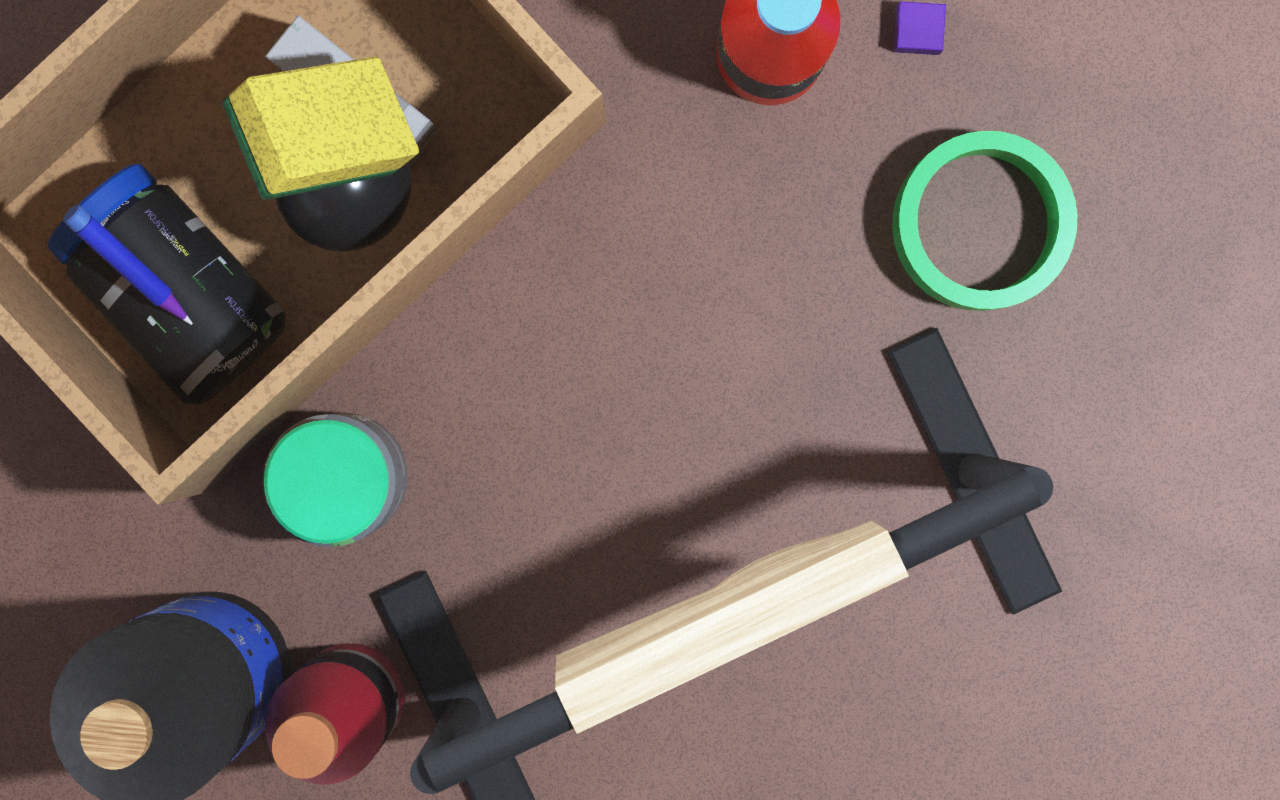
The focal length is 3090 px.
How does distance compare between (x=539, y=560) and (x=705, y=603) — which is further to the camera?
(x=539, y=560)

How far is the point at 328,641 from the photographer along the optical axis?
1.702 m

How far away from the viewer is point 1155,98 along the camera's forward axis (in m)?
1.699

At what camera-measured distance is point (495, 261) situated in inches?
66.96

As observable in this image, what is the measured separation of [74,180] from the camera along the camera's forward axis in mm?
1698

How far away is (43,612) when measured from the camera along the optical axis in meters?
1.703

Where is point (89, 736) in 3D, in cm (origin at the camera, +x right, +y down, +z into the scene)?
(-24.8, 15.2, 139.2)

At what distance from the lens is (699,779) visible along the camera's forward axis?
1.702m

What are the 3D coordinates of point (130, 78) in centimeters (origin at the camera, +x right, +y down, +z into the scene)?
(-27.5, -17.4, 166.8)

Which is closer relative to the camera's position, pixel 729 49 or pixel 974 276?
pixel 729 49

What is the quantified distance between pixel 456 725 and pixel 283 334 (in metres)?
0.263

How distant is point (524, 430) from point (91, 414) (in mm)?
269

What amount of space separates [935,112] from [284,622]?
1.494ft

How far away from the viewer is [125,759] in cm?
139.2

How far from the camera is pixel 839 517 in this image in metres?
1.701

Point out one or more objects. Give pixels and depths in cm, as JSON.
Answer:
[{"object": "jar", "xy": [334, 478], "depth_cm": 159.3}]

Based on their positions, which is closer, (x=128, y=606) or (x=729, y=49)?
(x=729, y=49)

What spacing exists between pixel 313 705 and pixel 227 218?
31.7cm
